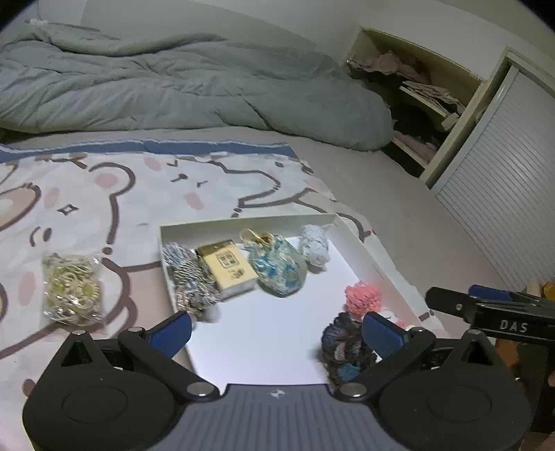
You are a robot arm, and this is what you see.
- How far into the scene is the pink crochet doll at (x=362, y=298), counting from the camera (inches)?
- Around 13.8 inches.
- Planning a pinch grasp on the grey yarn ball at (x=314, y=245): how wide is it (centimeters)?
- 4.8 centimeters wide.
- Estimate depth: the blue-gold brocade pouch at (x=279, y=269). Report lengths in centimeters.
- Depth: 34.3 centimeters.
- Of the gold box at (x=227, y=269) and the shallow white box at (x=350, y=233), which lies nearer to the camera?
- The closer one is the gold box.
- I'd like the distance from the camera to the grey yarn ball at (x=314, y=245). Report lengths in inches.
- It's roughly 15.4 inches from the lens.
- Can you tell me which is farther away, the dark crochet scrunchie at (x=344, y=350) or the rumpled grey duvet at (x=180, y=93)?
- The farther one is the rumpled grey duvet.
